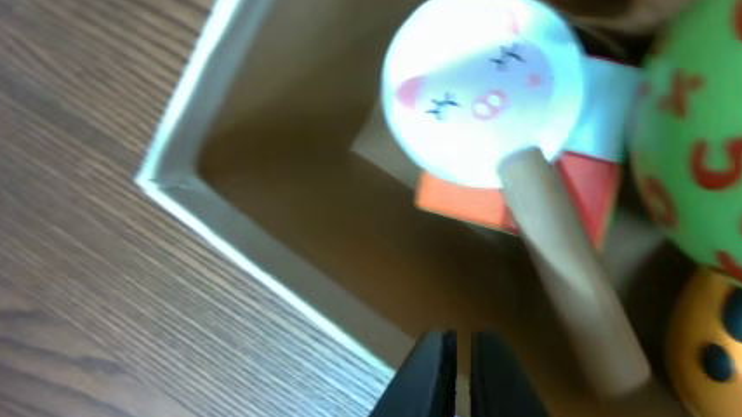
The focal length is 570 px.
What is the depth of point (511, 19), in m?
0.133
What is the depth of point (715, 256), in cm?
9.8
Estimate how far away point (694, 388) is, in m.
0.141
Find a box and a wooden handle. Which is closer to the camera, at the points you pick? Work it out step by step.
Box: at (285, 183), depth ≈ 15.0 cm
Wooden handle: at (567, 261), depth ≈ 12.5 cm
Compare the depths: 12.5 < 15.0
Closer: wooden handle
